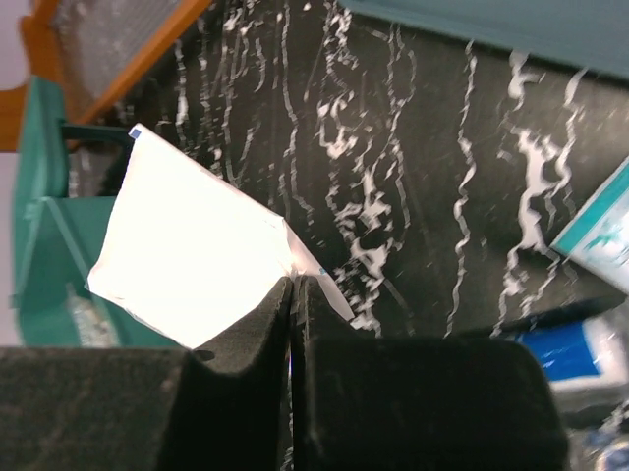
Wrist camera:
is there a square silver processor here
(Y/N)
N.
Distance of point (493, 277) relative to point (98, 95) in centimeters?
47.3 cm.
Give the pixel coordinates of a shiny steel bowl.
Not in frame.
